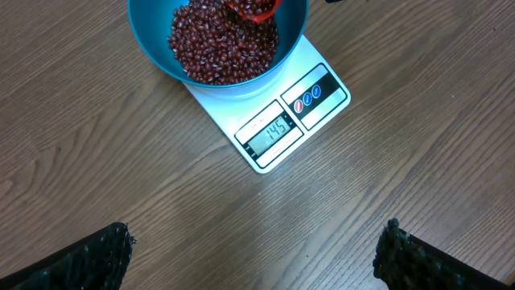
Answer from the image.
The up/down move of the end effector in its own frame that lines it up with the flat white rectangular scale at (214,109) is 25 mm down.
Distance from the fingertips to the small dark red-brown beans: 229 mm.
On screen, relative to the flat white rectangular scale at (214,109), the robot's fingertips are lower.
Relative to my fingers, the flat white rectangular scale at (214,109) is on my left.
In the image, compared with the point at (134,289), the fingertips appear higher.
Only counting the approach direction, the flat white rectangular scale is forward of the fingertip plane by 225 mm.
